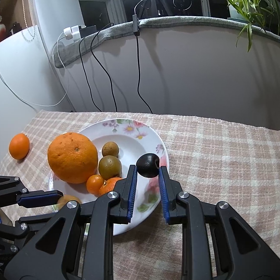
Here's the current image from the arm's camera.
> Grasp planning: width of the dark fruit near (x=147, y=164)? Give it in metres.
0.022 m.
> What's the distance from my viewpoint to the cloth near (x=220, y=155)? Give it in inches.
6.9 in.
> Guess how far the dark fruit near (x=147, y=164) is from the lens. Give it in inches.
4.6 in.
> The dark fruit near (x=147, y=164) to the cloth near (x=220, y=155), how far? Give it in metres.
0.123 m.
